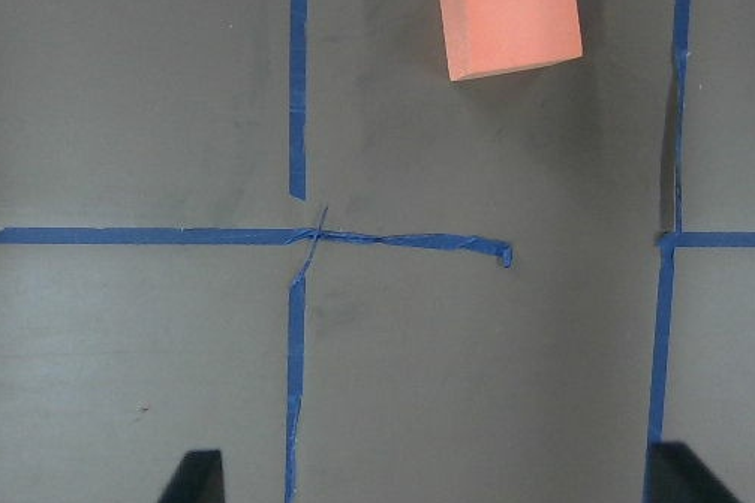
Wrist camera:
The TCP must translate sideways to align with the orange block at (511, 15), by 0.06 m right.
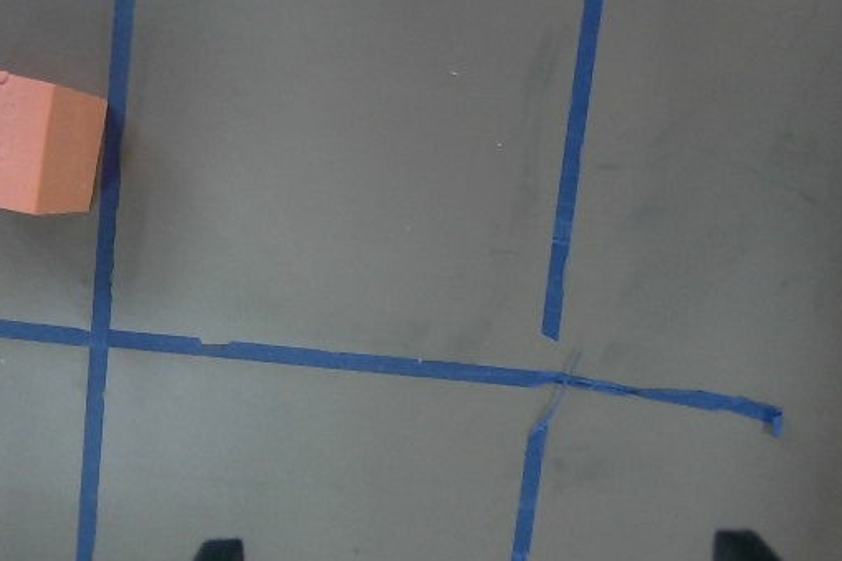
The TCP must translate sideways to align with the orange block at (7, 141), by 0.20 m left.
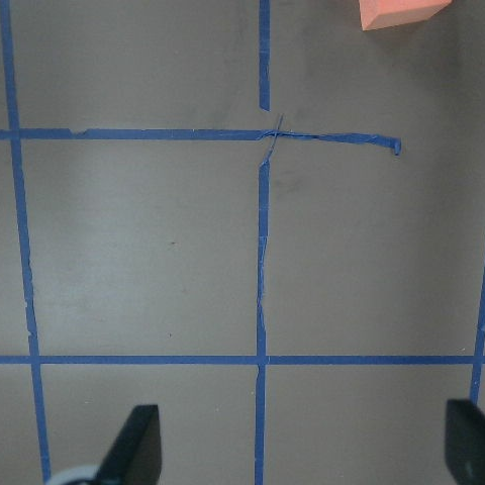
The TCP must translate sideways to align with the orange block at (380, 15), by 0.09 m right.
